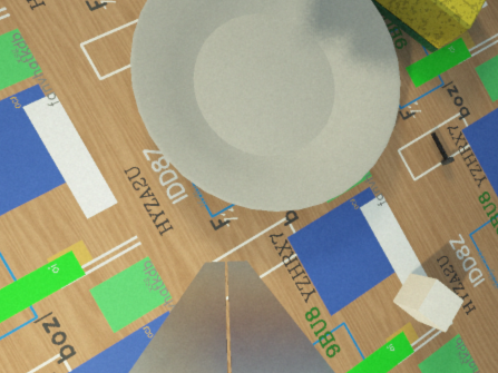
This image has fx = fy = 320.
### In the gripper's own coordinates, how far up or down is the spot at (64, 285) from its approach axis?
82 millimeters down.

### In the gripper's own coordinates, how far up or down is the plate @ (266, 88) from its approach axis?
27 millimeters up.

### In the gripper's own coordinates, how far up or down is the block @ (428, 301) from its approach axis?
102 millimeters down.

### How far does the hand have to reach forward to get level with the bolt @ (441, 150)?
Estimated 161 millimeters.

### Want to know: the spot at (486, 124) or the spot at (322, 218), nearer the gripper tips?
It would be the spot at (322, 218).

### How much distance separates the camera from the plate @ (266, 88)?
The camera is 252 millimeters from the plate @ (266, 88).

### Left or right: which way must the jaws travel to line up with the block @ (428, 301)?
Pretty sure it's right.

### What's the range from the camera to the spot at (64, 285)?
222 millimeters, roughly.

